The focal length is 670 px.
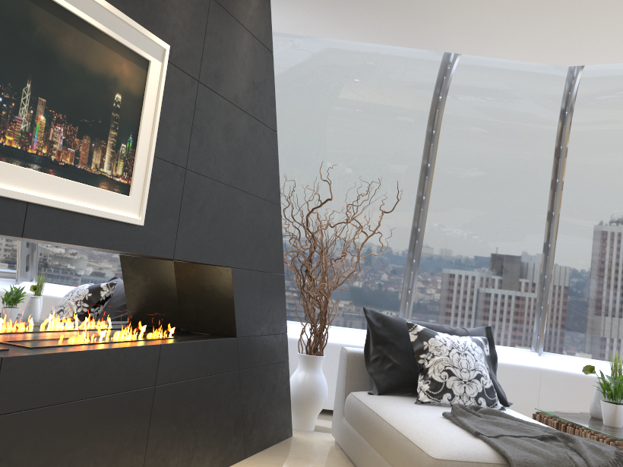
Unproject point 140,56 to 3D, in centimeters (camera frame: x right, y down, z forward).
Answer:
(-71, -74, 282)

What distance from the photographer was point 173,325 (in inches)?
142

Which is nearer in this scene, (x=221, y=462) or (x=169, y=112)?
(x=169, y=112)

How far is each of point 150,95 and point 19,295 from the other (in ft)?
3.27

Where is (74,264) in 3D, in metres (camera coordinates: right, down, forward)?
(-1.09, 0.14, 3.14)

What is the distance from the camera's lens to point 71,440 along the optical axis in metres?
2.66

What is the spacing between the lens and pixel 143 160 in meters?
2.90

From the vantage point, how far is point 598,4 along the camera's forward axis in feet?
12.4

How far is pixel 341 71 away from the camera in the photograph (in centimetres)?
584

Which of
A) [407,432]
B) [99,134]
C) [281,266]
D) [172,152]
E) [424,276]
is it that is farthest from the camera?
[424,276]

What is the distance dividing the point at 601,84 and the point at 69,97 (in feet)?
15.1

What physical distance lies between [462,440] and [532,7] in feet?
8.25

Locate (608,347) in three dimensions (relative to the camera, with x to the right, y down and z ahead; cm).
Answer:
(270, 103, 604)

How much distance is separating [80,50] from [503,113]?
14.1 feet

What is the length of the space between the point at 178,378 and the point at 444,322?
11.8 feet

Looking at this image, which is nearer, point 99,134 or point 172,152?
point 99,134

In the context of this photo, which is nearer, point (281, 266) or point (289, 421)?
point (281, 266)

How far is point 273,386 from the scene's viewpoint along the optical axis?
14.9 ft

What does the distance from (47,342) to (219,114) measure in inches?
55.8

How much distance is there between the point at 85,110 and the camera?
2.54 m

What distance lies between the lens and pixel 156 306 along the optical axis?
3.81m

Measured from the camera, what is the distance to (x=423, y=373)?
4328mm

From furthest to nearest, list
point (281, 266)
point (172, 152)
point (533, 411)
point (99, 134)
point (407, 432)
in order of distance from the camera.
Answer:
point (533, 411)
point (281, 266)
point (407, 432)
point (172, 152)
point (99, 134)
